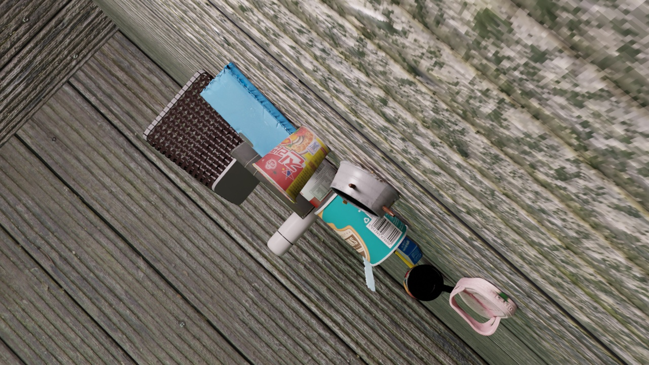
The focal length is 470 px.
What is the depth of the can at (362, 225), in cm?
85.7
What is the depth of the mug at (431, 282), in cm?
109.0
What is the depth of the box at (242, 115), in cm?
86.8
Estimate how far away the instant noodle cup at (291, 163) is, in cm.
81.6
